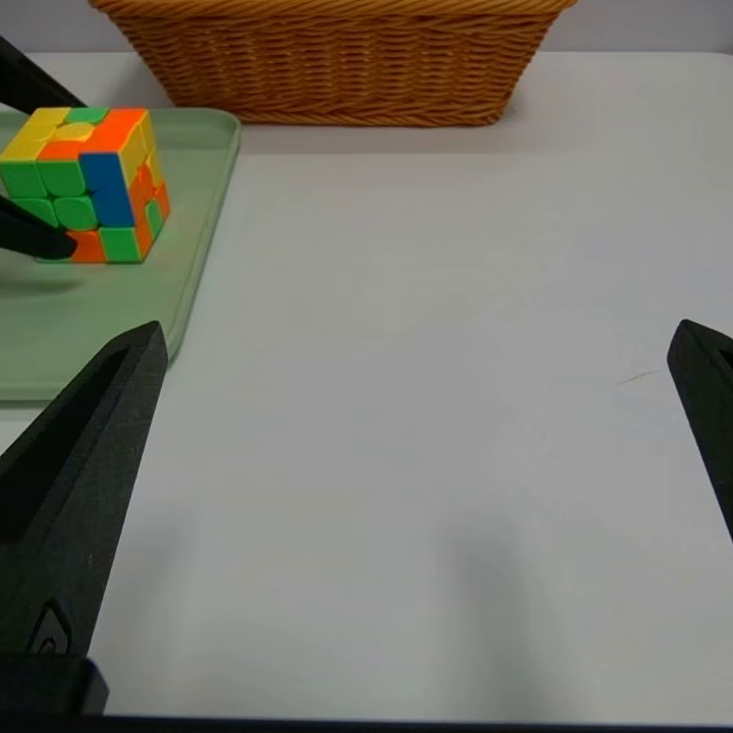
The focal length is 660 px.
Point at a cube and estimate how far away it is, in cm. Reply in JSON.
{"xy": [79, 169], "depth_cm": 29.0}
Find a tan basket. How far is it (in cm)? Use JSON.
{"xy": [292, 62], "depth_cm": 41.0}
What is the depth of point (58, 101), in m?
0.335
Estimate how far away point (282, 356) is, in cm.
27.9
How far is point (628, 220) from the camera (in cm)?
36.0
